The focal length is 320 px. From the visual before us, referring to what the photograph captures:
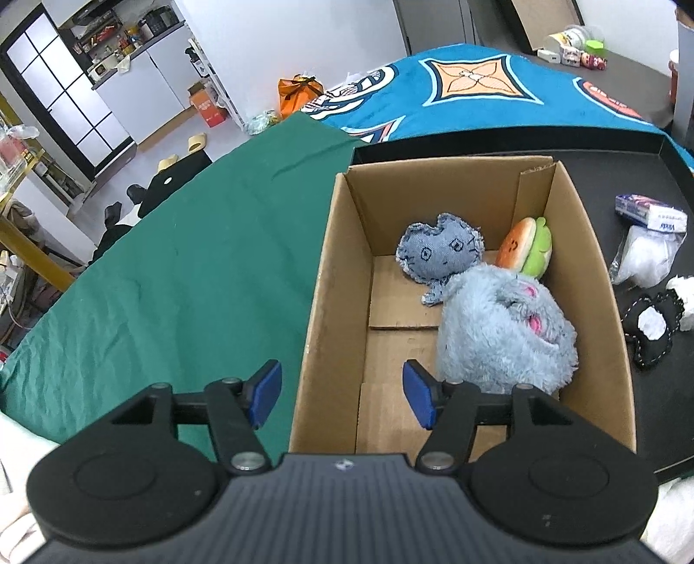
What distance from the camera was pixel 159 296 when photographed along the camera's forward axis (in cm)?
36.1

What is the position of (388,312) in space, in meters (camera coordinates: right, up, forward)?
(0.032, -0.016, 0.229)

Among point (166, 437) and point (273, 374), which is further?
point (273, 374)

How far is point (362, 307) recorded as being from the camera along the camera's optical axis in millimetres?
216

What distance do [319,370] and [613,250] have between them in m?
0.257

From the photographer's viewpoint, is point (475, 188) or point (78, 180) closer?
point (475, 188)

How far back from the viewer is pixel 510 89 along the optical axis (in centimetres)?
35.6

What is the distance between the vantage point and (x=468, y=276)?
0.175 m

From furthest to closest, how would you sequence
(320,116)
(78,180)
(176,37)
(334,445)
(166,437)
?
1. (78,180)
2. (176,37)
3. (320,116)
4. (334,445)
5. (166,437)

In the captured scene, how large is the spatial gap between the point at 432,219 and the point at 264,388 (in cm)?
16.5

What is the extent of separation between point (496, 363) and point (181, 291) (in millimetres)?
341

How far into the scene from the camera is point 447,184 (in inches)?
7.52

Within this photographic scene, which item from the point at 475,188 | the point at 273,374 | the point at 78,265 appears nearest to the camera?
the point at 273,374

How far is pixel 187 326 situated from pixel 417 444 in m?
0.259

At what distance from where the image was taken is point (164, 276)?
0.379 m

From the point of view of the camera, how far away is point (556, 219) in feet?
0.545

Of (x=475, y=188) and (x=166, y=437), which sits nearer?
(x=166, y=437)

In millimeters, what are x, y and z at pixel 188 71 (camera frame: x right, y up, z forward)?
(-1082, 1518, 1678)

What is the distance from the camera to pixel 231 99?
120.2 centimetres

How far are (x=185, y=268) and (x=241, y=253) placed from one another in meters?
0.088

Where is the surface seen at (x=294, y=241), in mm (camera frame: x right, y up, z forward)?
(-50, 49, 327)

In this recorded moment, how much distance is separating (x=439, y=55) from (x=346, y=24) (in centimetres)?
97.6

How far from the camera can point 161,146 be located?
1.860 m
